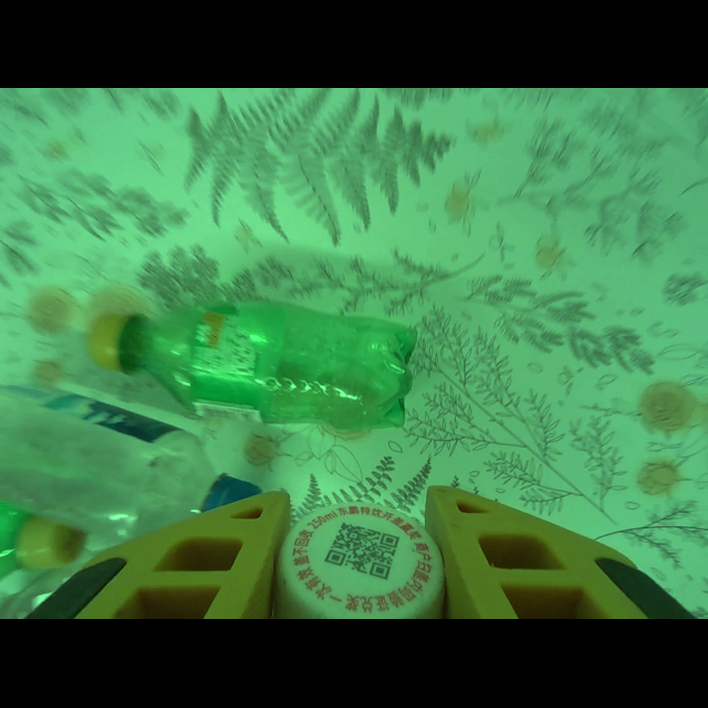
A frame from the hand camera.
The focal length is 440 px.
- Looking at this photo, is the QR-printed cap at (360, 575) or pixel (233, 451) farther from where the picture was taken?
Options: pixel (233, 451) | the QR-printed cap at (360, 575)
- pixel (233, 451)
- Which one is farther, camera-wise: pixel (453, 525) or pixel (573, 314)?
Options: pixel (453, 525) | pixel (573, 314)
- pixel (573, 314)
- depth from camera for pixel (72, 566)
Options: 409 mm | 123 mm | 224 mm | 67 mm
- 224 mm
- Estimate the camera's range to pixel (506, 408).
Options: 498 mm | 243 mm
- 243 mm
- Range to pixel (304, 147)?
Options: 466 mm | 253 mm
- 253 mm
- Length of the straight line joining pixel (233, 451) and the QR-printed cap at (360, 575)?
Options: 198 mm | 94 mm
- 198 mm
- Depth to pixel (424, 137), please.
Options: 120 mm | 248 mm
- 248 mm
